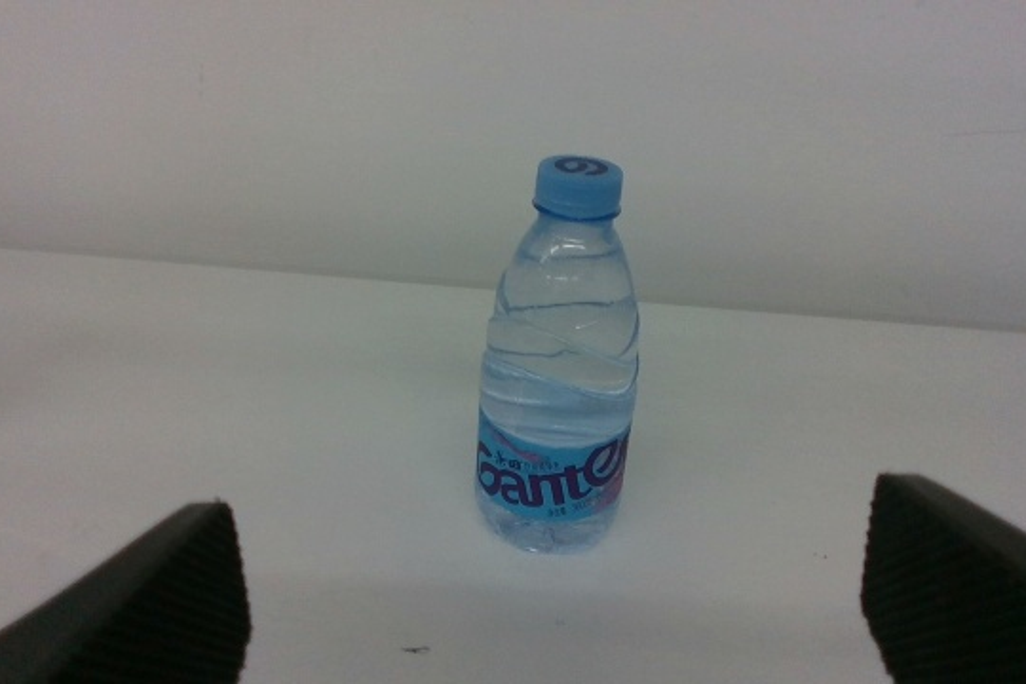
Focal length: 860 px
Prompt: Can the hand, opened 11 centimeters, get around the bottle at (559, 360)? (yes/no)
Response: yes

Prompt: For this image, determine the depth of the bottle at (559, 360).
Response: Approximately 0.329 meters.

